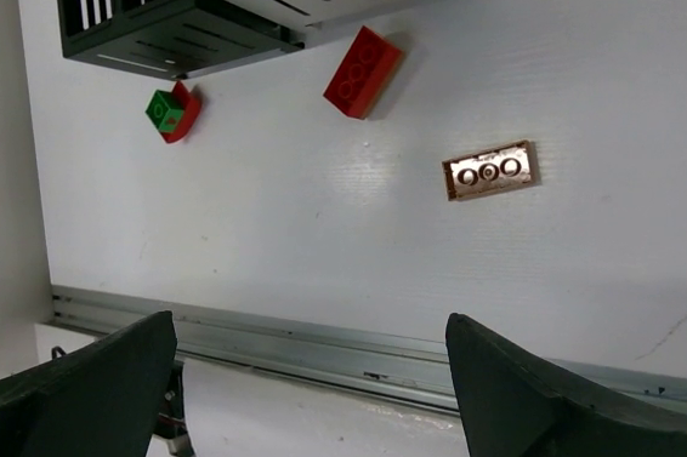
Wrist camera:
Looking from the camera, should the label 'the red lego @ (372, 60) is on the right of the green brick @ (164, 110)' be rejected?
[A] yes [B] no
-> B
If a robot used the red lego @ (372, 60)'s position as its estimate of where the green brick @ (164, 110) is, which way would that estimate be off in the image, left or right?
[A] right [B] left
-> A
